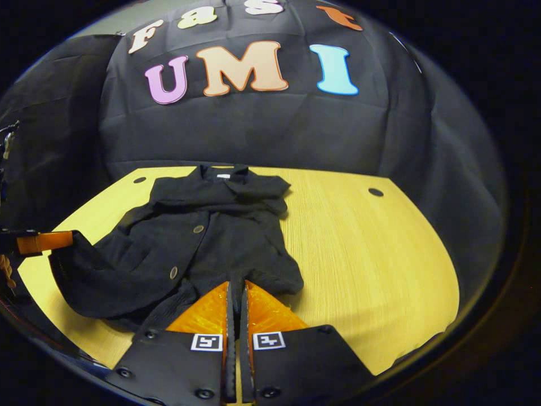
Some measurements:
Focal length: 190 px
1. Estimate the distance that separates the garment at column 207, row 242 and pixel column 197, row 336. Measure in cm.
Roughly 23.1 centimetres.
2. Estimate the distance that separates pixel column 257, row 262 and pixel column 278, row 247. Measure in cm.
Roughly 5.0 centimetres.
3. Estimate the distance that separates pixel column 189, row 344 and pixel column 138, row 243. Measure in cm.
Roughly 28.9 centimetres.
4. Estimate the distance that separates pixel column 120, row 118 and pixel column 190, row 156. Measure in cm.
Roughly 56.3 centimetres.
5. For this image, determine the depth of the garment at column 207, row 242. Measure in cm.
Roughly 27.8 centimetres from the viewpoint.
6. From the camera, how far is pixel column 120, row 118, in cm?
70.8 centimetres, roughly.
